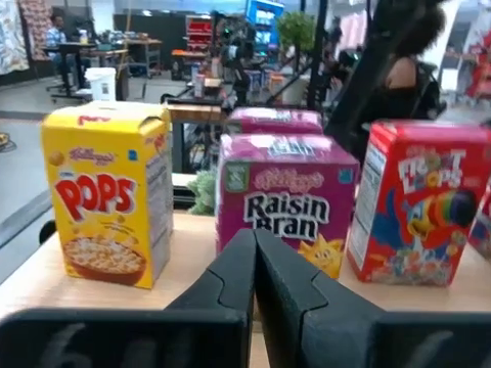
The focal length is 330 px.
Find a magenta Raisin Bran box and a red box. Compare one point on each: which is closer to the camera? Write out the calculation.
Magenta Raisin Bran box: at (286, 174), depth ≈ 17.5 cm
Red box: at (430, 158), depth ≈ 22.6 cm
Comparison: 17.5 < 22.6
Closer to the camera: magenta Raisin Bran box
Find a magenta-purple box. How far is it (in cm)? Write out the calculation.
Location: (250, 119)
Edges: (227, 120), (320, 120)
Apparent size = 320 − 227 = 93 px
Actual size ≈ 7.0 cm
Distance = focal length × actual size / apparent size = 330 × 7.0 / 93 = 24.8 cm
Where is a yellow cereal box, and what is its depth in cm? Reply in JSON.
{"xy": [104, 137], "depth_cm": 21.2}
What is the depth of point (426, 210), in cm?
24.0
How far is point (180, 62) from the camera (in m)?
5.28
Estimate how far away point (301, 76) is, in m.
1.81
